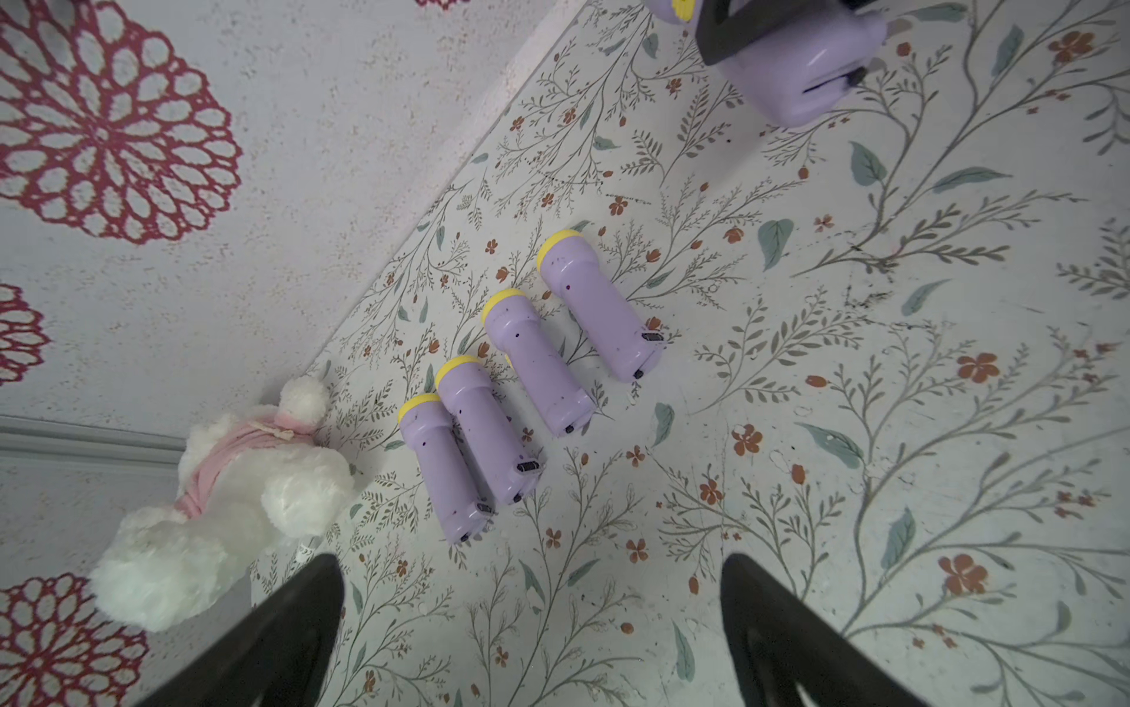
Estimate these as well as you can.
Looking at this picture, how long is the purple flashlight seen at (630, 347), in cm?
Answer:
12.4
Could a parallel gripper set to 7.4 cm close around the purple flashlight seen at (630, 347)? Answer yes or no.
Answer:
Yes.
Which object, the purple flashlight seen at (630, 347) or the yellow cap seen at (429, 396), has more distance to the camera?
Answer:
yellow cap
